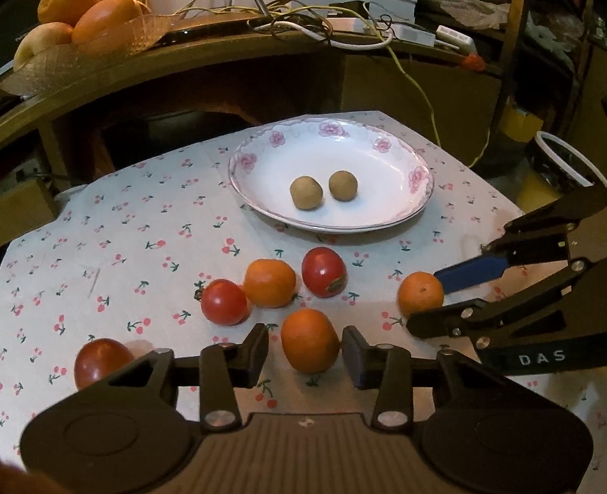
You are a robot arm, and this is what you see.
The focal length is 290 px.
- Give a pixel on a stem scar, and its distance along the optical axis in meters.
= x=336, y=283, 0.187m
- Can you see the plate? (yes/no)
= yes
